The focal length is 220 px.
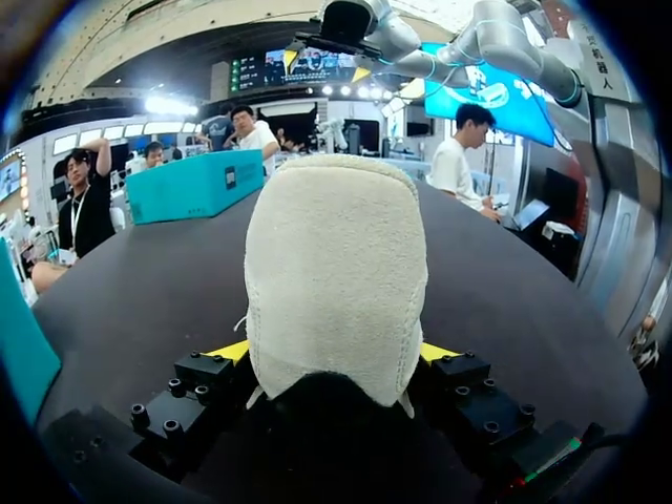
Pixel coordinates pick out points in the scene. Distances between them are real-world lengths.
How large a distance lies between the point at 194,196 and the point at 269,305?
1.504 feet

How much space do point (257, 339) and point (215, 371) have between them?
0.021 m

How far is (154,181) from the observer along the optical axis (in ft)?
1.227

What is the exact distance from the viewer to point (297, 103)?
4650 millimetres

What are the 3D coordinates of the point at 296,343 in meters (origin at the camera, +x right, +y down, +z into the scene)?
(-0.011, 0.026, 0.064)

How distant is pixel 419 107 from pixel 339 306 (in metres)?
5.748

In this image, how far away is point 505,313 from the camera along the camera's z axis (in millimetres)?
165

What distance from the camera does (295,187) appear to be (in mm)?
63

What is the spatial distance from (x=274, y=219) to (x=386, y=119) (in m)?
5.883

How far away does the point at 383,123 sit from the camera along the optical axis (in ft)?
15.433

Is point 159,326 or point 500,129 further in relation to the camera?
point 500,129

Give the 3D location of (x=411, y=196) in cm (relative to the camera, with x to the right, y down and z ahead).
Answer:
(2.4, -1.9, 6.5)

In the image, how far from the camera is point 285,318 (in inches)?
2.54

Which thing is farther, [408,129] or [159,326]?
[408,129]

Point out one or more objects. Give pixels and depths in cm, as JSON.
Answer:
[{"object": "shoe", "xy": [336, 273], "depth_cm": 6.1}]

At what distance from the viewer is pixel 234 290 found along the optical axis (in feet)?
0.675

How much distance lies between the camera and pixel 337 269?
61 mm

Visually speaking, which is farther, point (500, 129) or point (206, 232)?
point (500, 129)
